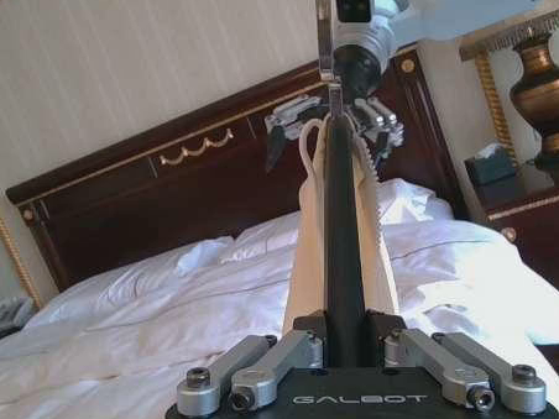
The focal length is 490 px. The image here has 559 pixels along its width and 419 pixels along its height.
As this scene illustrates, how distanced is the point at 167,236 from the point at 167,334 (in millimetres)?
1160

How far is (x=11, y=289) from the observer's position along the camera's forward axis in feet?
8.472

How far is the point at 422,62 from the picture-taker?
1.775m

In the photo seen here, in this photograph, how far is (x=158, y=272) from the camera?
1.865m

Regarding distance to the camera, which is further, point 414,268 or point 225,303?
point 225,303

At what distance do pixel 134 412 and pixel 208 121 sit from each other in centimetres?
137.3

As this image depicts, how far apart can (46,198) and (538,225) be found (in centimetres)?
208.2

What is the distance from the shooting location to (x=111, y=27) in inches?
83.30

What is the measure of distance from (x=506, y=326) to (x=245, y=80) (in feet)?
5.054

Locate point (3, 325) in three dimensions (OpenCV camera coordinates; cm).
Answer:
(-123.7, 52.4, 227.9)

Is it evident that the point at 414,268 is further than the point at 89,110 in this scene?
No

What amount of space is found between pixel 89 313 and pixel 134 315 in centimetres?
47.0

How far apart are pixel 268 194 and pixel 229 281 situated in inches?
32.77

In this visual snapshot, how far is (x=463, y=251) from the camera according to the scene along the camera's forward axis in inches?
35.16

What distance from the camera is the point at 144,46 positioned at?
209.4 cm

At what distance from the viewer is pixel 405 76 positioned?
177.1 centimetres

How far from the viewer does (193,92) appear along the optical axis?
2075 mm

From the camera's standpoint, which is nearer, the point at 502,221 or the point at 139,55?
the point at 502,221

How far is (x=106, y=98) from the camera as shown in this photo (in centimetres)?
219.4

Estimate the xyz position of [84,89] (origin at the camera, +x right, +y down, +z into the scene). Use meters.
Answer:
(-0.851, -0.528, 2.217)

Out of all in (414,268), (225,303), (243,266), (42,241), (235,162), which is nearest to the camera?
(414,268)

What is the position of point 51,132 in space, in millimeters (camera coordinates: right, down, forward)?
(-1038, -351, 2314)

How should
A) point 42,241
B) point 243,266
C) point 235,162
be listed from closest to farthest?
point 243,266 → point 235,162 → point 42,241
